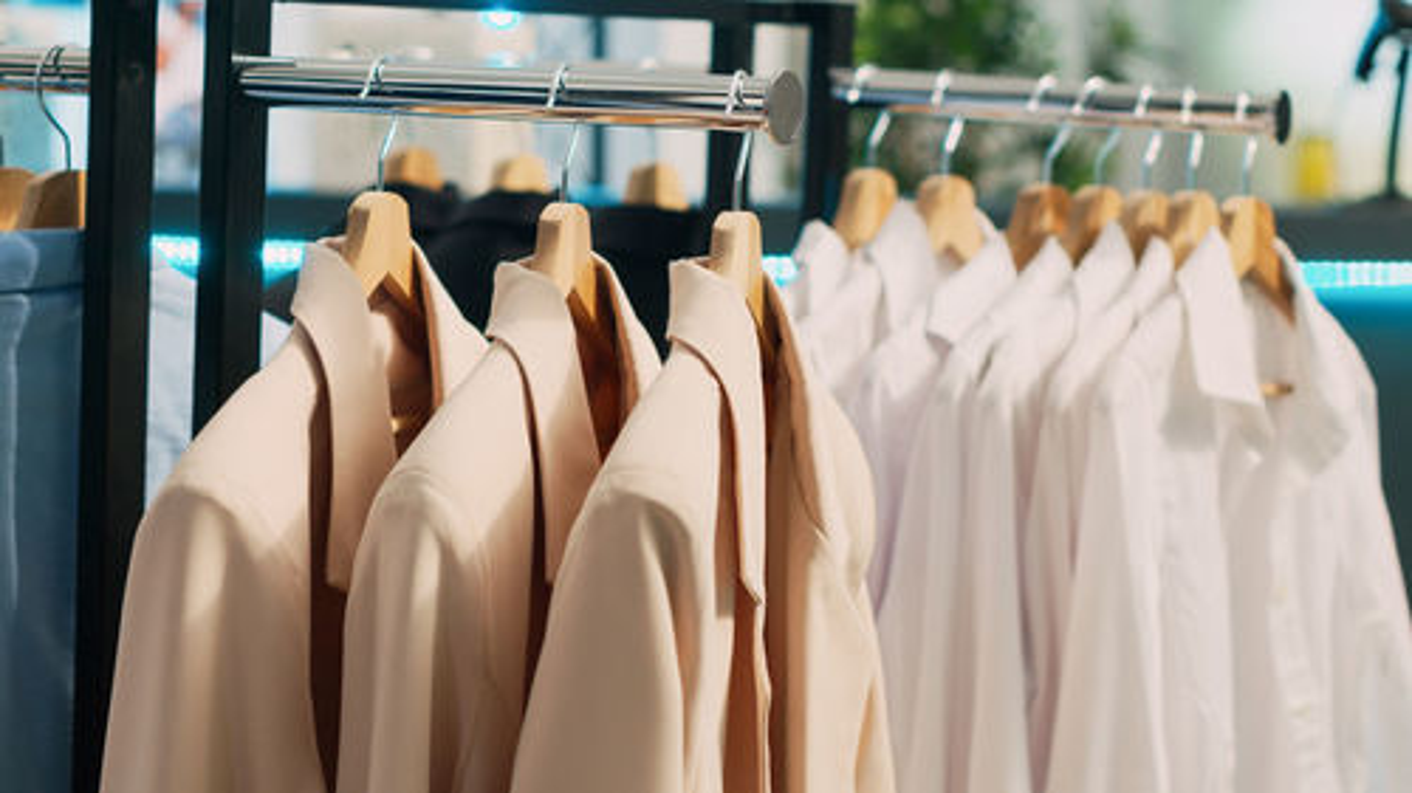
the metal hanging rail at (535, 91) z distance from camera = 236.3 cm.
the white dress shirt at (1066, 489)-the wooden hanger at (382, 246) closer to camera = The wooden hanger.
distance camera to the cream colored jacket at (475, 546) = 209.1 cm.
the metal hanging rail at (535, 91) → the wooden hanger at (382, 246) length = 19.3 cm.
